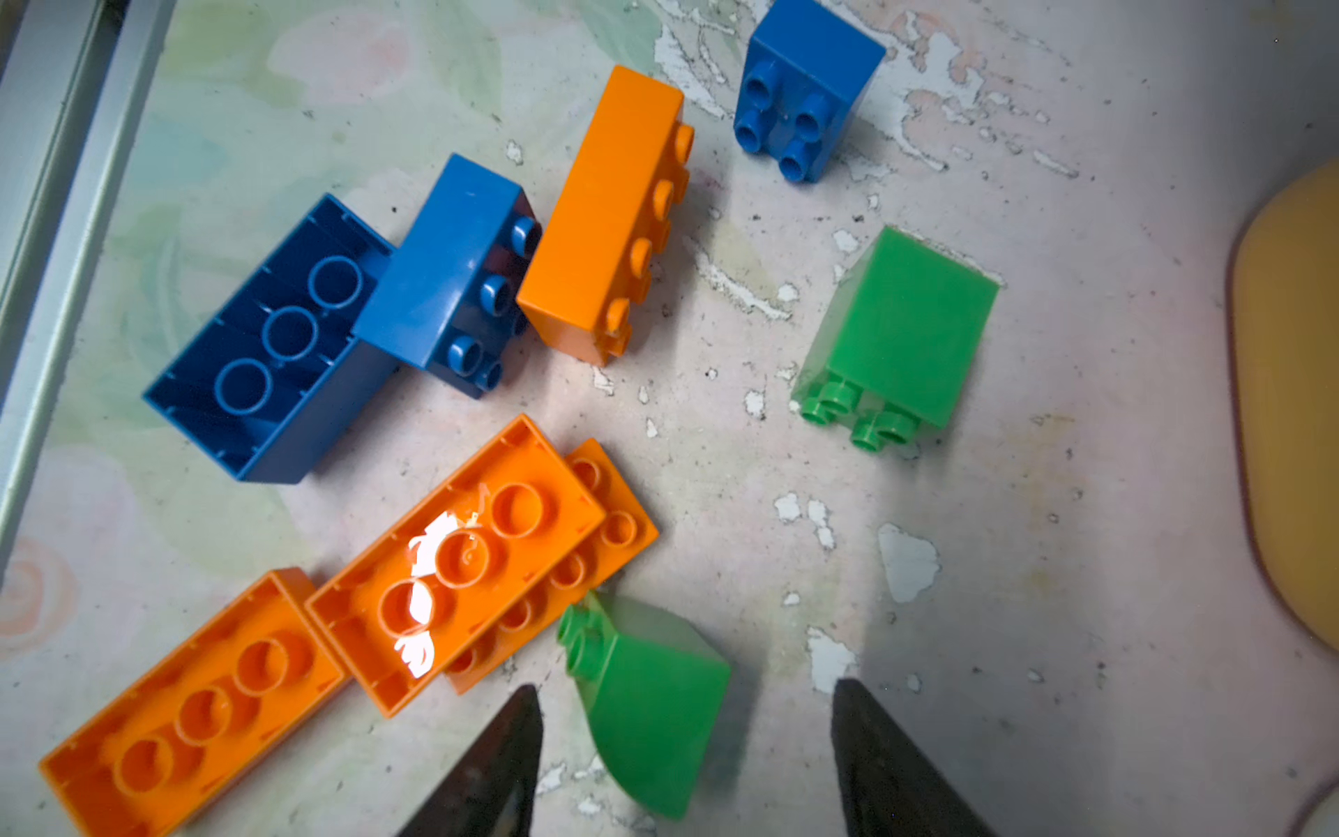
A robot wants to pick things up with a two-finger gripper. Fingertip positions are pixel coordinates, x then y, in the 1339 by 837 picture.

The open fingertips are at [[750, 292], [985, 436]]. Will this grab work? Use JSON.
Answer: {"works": true}

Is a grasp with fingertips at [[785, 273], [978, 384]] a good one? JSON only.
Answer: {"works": true}

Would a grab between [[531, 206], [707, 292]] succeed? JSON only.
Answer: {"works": false, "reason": "blocked"}

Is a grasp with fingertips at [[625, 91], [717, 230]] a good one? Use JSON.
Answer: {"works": true}

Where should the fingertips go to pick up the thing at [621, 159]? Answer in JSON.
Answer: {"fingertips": [[563, 146], [726, 223]]}

